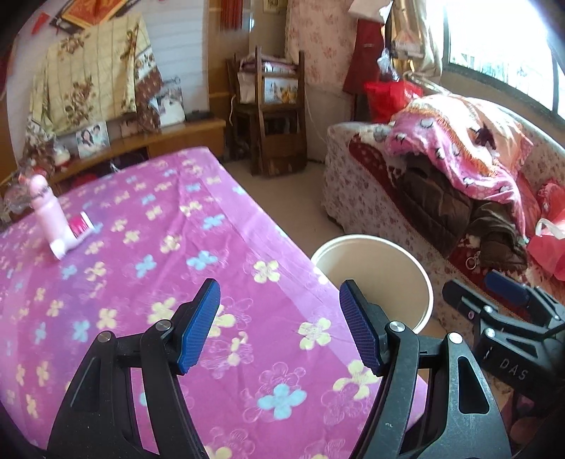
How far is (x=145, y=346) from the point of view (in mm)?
61

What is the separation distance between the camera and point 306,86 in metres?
1.356

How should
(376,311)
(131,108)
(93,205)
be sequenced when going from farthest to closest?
(131,108)
(93,205)
(376,311)

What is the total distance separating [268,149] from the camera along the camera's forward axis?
53.73 inches

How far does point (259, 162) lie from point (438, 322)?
4.568 ft

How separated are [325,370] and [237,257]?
0.630 ft

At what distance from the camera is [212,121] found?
4.342ft

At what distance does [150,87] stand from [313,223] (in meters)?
1.337

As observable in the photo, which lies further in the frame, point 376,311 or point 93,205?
point 93,205

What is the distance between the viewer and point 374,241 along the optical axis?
0.468 m

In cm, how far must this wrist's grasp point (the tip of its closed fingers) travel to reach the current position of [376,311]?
6.2

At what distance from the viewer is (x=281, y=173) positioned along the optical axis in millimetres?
1544

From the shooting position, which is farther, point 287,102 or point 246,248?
point 287,102

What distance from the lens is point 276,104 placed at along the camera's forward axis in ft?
4.219

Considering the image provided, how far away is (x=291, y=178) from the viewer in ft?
4.921

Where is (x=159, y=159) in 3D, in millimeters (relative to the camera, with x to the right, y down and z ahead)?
(-415, -247, 642)

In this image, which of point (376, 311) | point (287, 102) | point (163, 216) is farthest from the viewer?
point (287, 102)

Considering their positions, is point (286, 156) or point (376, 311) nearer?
point (376, 311)

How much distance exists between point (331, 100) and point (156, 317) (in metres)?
1.693

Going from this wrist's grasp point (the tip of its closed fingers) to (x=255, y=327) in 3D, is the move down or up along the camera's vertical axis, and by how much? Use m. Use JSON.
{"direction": "down", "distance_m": 0.072}

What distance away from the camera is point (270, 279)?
278 millimetres

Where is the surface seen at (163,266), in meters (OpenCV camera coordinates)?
(-0.171, 0.052, 0.284)

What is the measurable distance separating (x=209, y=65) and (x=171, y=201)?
1.491m

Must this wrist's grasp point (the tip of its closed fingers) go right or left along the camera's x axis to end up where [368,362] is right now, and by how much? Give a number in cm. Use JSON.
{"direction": "right", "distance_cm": 3.6}

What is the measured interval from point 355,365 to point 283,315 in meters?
0.100

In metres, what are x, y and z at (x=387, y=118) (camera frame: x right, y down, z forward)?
(0.493, -0.513, 0.811)

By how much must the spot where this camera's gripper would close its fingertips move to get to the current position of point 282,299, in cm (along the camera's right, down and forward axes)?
(0.3, 4.8, 12.4)
